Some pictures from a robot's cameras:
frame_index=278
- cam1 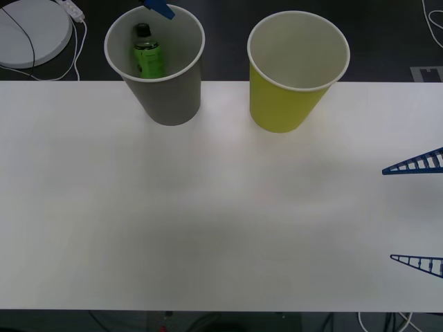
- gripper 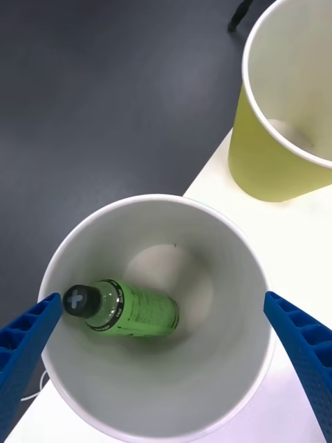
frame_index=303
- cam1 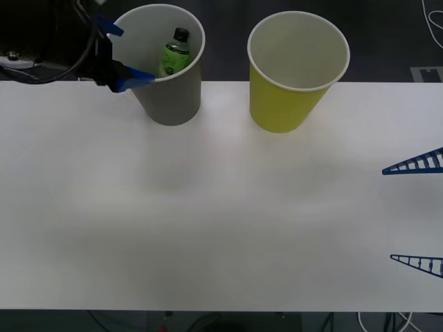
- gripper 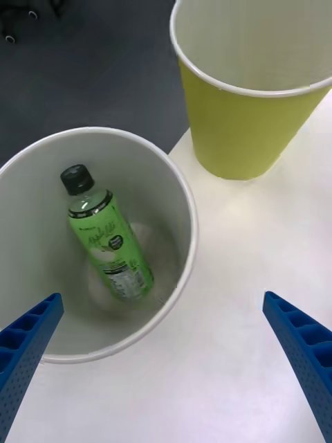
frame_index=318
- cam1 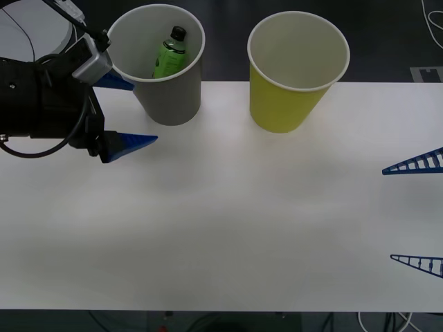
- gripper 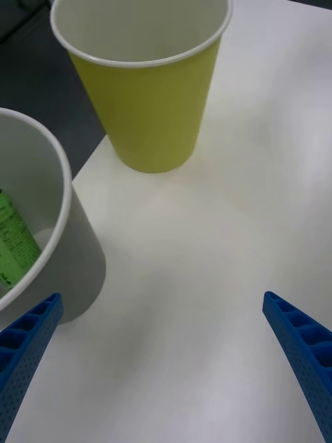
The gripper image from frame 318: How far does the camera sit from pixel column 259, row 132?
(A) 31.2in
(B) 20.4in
B
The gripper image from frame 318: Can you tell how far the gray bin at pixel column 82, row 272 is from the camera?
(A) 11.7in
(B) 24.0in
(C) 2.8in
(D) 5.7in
A
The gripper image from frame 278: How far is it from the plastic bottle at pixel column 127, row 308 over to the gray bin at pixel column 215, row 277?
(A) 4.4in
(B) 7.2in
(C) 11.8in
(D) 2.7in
B
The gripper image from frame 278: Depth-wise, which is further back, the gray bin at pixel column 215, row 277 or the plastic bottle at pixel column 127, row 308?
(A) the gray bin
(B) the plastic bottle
A
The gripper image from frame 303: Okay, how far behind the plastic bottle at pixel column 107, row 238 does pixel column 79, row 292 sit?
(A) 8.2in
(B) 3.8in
B
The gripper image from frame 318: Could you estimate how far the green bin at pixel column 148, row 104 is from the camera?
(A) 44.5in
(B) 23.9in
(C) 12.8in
C
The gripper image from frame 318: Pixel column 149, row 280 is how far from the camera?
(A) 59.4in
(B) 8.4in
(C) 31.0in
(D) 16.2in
D
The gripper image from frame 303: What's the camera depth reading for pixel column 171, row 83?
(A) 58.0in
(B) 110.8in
A
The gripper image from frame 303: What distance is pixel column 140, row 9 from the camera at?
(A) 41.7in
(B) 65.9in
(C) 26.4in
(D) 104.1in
B
